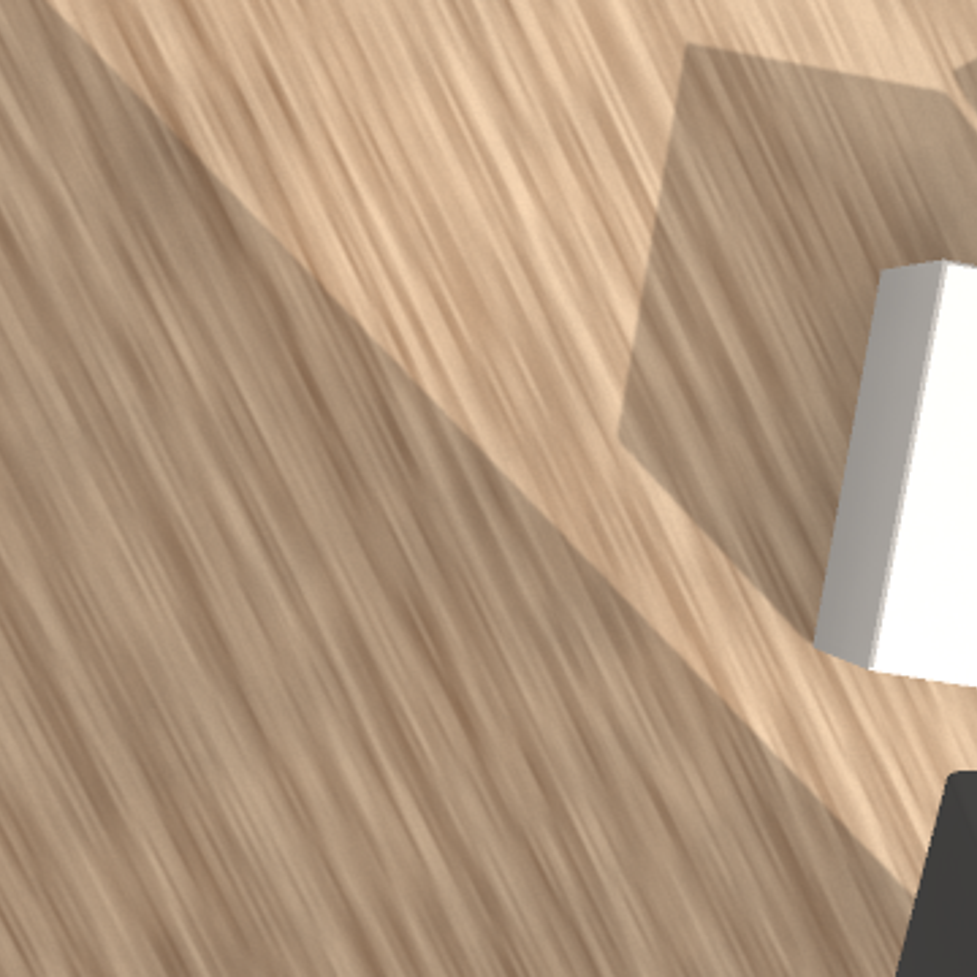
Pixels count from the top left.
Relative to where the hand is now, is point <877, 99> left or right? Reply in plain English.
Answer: Right.
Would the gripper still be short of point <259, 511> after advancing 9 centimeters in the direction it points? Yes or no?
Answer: Yes
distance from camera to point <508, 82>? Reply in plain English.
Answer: The camera is 37.6 centimeters from point <508, 82>.
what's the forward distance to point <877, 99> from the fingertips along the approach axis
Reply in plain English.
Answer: 27.8 centimeters.
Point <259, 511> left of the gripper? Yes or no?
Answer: Yes
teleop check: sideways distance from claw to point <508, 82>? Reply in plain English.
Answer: From here, 4.1 centimeters right.
